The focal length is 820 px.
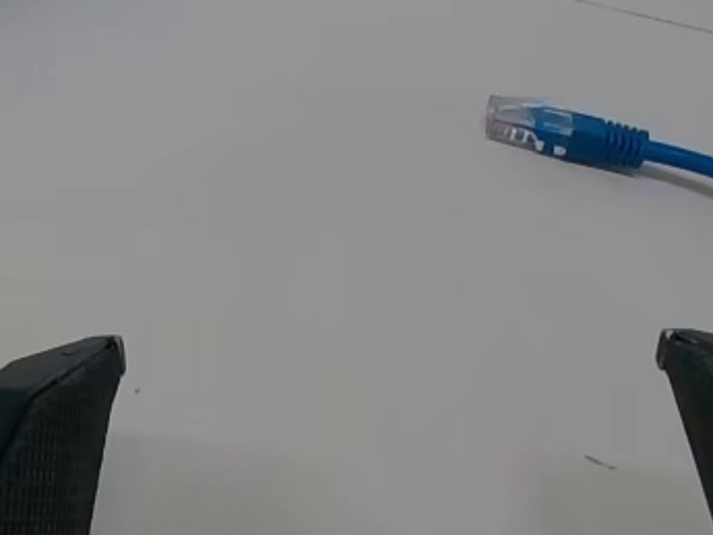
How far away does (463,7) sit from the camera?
0.273m

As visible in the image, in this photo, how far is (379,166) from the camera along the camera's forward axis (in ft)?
0.663

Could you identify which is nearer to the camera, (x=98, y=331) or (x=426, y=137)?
(x=98, y=331)

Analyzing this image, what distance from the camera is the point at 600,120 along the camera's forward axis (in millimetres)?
209

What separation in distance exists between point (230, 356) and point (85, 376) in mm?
63

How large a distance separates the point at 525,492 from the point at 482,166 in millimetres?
96

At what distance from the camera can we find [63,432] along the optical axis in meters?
0.079

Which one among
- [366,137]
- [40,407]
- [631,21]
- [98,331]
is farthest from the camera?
[631,21]

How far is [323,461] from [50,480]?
6.9cm

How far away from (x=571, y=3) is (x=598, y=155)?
0.104m

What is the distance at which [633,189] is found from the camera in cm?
21.8

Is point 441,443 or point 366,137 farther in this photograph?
point 366,137

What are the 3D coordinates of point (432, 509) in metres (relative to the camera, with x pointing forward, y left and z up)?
(0.137, -0.013, -0.040)

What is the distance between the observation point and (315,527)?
12.9cm

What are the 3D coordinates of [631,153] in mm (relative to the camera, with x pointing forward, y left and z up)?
(209, -69, 28)

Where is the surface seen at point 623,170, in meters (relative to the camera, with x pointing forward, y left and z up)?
(0.223, -0.071, 0.026)

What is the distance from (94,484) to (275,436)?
2.09 inches

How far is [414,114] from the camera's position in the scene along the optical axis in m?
0.221

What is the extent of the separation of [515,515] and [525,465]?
0.033ft

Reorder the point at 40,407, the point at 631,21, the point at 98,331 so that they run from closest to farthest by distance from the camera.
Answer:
the point at 40,407, the point at 98,331, the point at 631,21

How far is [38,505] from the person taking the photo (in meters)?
0.071

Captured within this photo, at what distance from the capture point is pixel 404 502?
0.447 feet

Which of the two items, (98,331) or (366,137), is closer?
(98,331)
